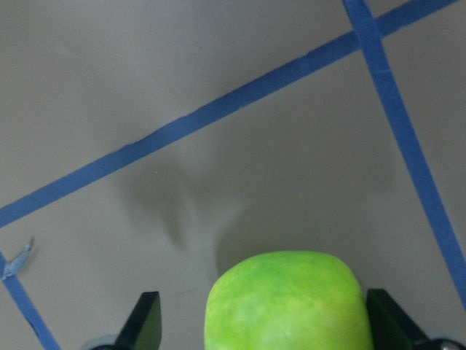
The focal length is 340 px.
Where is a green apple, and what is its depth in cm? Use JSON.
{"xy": [280, 300], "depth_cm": 13.4}
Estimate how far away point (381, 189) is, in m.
0.178
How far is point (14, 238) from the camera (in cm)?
19.3
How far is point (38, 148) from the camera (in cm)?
18.2
